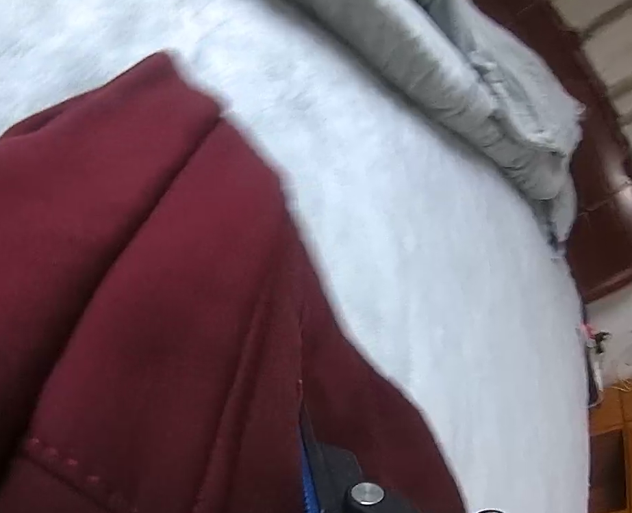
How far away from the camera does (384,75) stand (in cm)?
61.2

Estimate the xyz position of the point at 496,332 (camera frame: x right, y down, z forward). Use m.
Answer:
(0.255, 0.099, 0.549)

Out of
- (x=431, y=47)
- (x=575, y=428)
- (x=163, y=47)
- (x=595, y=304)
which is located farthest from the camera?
(x=595, y=304)

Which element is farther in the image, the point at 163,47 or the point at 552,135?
the point at 552,135

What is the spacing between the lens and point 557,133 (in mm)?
1068

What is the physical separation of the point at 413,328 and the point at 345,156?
158 millimetres

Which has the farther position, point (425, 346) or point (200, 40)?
point (425, 346)

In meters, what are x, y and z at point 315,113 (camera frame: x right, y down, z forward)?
(0.002, -0.125, 0.356)

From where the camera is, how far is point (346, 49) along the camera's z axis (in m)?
0.54

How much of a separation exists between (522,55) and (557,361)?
2.836 ft

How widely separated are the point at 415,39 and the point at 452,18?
1.082 feet

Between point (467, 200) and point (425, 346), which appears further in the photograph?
point (467, 200)

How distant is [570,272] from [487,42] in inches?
47.50

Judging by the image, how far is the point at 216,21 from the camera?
28.1 centimetres

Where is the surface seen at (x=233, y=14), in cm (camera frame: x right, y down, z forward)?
(-6.1, -20.7, 31.1)

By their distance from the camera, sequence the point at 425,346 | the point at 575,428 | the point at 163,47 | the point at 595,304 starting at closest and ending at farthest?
the point at 163,47
the point at 425,346
the point at 575,428
the point at 595,304

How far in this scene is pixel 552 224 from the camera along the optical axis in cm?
133.6

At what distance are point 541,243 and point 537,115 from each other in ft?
1.45

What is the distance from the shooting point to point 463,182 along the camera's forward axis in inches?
28.18

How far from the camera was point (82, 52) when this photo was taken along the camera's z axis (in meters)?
0.16

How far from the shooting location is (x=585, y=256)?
5.296ft

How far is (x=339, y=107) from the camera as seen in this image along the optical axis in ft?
1.35

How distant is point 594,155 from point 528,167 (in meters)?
0.64
